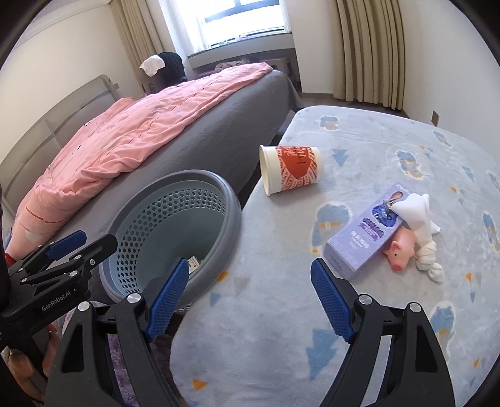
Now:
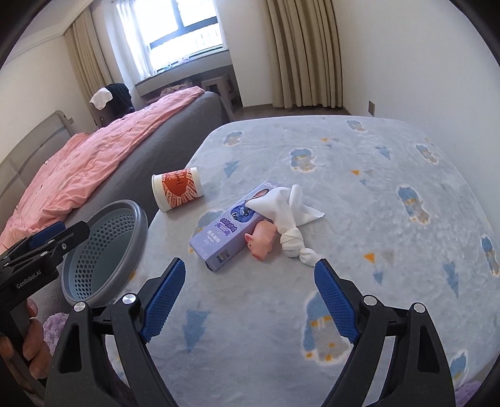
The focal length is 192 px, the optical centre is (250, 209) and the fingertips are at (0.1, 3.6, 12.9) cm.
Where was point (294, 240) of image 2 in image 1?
[433, 255]
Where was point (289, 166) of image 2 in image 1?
[400, 168]
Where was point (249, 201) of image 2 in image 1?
[394, 204]
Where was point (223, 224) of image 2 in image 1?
[367, 225]
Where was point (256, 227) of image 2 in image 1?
[399, 234]
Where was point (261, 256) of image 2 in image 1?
[402, 268]
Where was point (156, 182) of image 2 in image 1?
[270, 155]
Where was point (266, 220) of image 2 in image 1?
[405, 227]
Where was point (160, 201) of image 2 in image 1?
[271, 180]
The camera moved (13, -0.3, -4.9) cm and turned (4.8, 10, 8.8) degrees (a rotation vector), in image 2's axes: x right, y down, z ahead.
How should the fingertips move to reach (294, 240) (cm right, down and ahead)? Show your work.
Same point in image 1: (433, 255)
Lens distortion: too large to triangulate
Depth by eye ≈ 21.2 cm
Right of the camera ≈ 5.0 cm
Down from the camera ≈ 3.6 cm
From the fingertips = (right, down, depth) - fingertips = (5.0, 3.6, 21.2) - (0.1, 3.6, 12.9) = (4.9, 0.0, 8.3) cm
If I closed now, would that point be between the fingertips? no
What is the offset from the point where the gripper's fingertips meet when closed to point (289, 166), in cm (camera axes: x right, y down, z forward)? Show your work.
Same point in image 1: (400, 168)
Lens distortion: too large to triangulate
Depth by eye ≈ 35.8 cm
Right of the camera ≈ 7.5 cm
Down from the camera ≈ -8.3 cm
From the fingertips = (right, down, depth) - fingertips = (7.5, -8.3, 35.8) - (0.1, 3.6, 12.9) = (7.4, -11.9, 22.9) cm
If I closed now, would that point be between the fingertips? no
